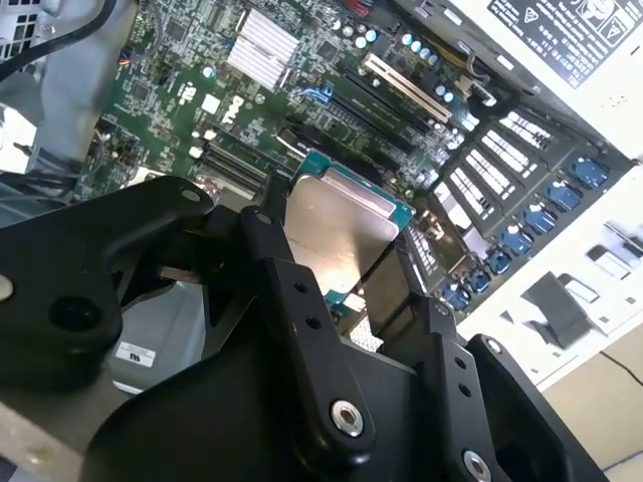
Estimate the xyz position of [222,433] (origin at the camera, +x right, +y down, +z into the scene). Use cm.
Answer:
(-1.5, 2.9, 6.0)

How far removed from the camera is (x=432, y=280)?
31.9 centimetres

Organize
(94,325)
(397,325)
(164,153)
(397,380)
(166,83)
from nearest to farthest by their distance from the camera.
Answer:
(94,325) → (397,380) → (397,325) → (166,83) → (164,153)

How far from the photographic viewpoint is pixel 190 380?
0.07m

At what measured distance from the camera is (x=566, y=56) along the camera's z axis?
7.39 inches

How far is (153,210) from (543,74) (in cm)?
19.3

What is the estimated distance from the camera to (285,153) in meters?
0.36

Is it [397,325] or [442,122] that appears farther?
[442,122]

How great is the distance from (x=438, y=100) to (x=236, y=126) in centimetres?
17.4

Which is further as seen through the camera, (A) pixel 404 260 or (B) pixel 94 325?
(A) pixel 404 260

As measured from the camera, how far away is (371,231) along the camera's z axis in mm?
141

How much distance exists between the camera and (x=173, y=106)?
33.6 cm

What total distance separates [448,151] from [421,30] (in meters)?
0.11

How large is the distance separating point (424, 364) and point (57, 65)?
1.253 ft

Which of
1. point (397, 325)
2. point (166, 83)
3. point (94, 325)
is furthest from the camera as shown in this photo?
point (166, 83)

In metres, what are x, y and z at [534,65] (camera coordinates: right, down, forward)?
(0.103, -0.084, 0.190)

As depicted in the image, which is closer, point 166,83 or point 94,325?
point 94,325

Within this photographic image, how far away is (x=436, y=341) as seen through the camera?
97 mm

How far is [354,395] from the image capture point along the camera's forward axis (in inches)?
2.65

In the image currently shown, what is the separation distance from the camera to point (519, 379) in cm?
10.3

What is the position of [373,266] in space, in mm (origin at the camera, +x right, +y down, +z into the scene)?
(20, 10, 150)

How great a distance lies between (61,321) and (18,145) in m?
0.27

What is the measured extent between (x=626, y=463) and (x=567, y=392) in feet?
3.16
